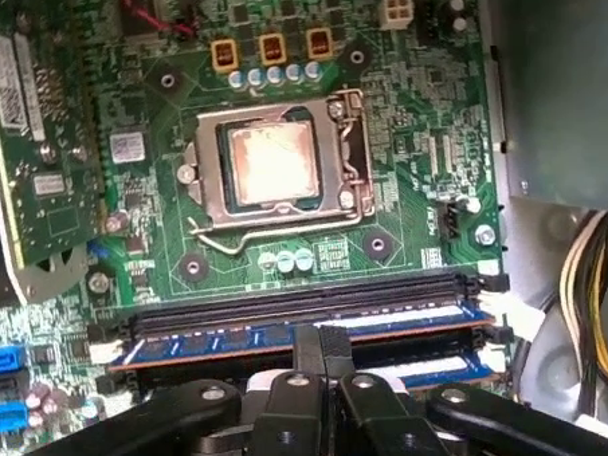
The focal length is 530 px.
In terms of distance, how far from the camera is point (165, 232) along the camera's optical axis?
0.696 ft

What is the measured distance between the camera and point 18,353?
211mm

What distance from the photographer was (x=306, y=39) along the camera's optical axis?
20.3cm

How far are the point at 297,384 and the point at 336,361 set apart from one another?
0.03m

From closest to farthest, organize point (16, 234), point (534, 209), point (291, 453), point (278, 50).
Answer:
1. point (291, 453)
2. point (16, 234)
3. point (278, 50)
4. point (534, 209)

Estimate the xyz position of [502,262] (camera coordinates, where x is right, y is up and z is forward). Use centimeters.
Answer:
(8.1, -1.4, 22.1)

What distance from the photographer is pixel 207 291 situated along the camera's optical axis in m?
0.22

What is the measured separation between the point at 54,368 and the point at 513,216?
20.2cm

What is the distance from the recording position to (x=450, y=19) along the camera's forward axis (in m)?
0.21

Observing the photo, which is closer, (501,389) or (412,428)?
(412,428)

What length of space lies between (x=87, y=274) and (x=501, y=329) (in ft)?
0.54

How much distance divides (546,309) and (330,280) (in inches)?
3.61

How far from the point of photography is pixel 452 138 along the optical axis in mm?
213

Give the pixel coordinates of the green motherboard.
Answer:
(291, 35)

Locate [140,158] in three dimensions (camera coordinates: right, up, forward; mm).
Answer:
(-66, 28, 208)

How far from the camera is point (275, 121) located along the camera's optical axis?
0.671 feet

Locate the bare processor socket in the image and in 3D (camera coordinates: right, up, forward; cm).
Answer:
[274, 164], at (-1.2, 2.5, 20.6)

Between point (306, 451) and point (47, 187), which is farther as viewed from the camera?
point (47, 187)

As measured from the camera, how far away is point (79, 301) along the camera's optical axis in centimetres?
21.4
